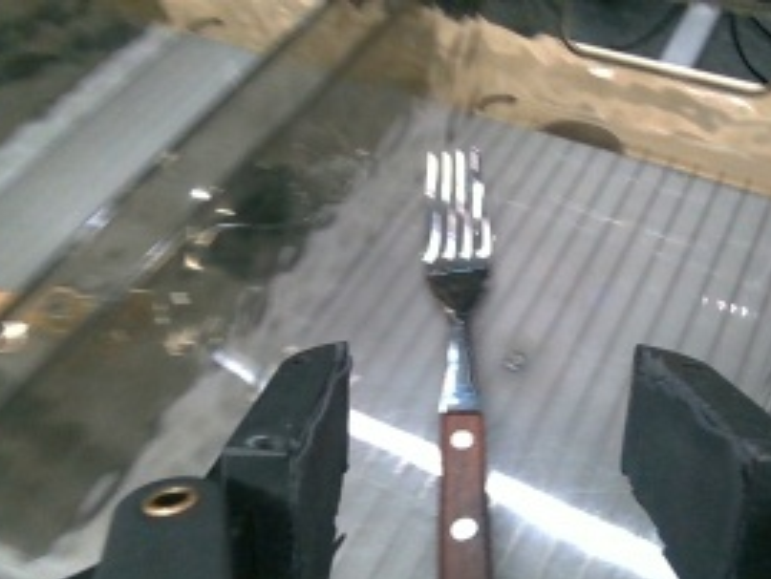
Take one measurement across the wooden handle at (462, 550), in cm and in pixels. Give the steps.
Actual size ≈ 1.4 cm
Endpoints: (439, 550), (488, 550)
Size in pixels = 488 − 439 = 49 px
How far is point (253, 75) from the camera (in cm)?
18.8
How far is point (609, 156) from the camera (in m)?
0.264
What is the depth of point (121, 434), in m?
0.195
